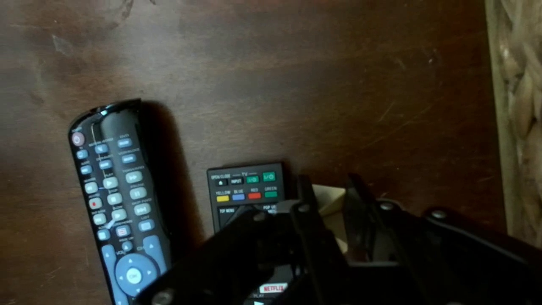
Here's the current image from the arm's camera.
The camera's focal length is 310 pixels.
- From the camera, how far is the large remote at column 123, row 203? Give it in millimetres. Just the number.
= 179
- Report the depth value at the small TV remote at column 247, row 187. Give it in millimetres. Just the number.
= 175
- Estimate the camera's range to point column 364, row 169. Give it in millimetres. Just the number.
= 183
- How far apart are the large remote at column 123, row 203 and the small TV remote at column 247, row 187 in real space, point to point? Give it in millimetres. Just the number.
= 72
- Of point column 164, row 280 and point column 203, row 60, which lies nearer to the camera?
= point column 164, row 280
- Which one is farther, camera-wise: point column 13, row 22 or point column 399, row 71?
= point column 13, row 22
- What distance separates point column 98, row 16 from the camera? Give it in millimetres. Just the number.
= 201
